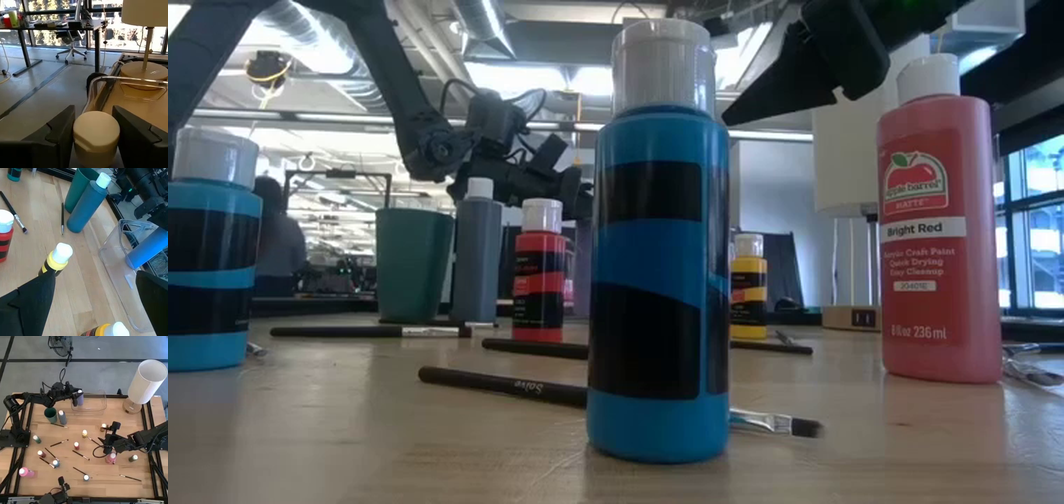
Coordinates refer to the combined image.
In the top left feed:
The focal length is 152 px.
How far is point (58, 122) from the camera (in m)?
0.076
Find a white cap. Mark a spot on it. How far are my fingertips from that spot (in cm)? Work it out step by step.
Where the fingertips would meet: pixel (93, 111), depth ≈ 11.0 cm
White cap: pixel (96, 133), depth ≈ 8.0 cm
Forward = object depth - fingertip depth = 8.0 - 11.0 = -3.0 cm
Right of the fingertips ≈ -0.1 cm
Down from the fingertips ≈ 0.6 cm
Distance = √(forward² + right² + down²) = √((-3.0)² + (-0.1)² + 0.6²) = 3.1 cm
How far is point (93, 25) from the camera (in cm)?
179.3
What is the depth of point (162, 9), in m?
0.325
